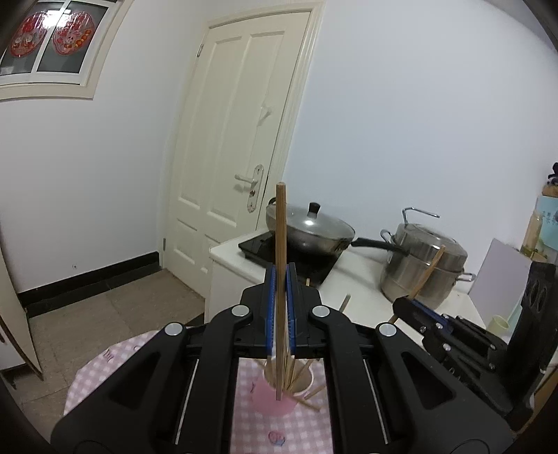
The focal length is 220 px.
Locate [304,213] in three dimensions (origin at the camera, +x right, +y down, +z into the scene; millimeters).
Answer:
(81, -5, 758)

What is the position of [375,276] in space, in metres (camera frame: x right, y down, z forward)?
(0.353, 0.228, 0.738)

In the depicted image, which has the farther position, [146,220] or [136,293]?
[146,220]

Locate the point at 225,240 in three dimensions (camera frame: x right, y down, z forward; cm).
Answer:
(-33.1, 14.6, 124.8)

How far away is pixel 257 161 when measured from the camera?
107.2 centimetres

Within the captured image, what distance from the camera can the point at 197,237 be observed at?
1.36m

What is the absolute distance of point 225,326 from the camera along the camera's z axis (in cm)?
7.0

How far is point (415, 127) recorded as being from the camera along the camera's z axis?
28.49 inches

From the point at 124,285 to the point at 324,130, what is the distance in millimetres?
1644

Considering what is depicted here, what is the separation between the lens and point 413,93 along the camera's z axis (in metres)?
0.69

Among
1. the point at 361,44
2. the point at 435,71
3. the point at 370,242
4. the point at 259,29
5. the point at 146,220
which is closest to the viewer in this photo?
the point at 370,242

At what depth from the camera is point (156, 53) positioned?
0.97 m

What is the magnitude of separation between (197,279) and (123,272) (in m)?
0.64

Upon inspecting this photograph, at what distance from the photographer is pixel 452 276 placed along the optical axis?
1.538 feet

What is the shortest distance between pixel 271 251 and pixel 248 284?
0.425 feet

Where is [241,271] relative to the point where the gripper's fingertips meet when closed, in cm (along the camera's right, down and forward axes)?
(-11.3, 12.3, 45.8)

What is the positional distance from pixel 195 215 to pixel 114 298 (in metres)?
0.85

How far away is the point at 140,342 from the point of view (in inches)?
12.29

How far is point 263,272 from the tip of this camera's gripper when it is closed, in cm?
49.5

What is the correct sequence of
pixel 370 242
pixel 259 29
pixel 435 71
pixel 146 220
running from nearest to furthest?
pixel 370 242, pixel 435 71, pixel 259 29, pixel 146 220

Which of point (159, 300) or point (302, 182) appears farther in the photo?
point (159, 300)

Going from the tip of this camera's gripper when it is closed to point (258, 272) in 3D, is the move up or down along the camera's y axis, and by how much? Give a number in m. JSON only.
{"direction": "down", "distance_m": 0.128}

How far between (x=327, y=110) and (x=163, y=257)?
1.62 metres

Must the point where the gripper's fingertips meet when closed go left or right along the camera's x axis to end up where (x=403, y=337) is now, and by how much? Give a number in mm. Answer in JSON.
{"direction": "right", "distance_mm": 43}

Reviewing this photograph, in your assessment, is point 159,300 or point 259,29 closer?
point 259,29

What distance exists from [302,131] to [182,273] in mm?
1332

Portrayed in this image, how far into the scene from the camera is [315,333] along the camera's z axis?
0.229 ft
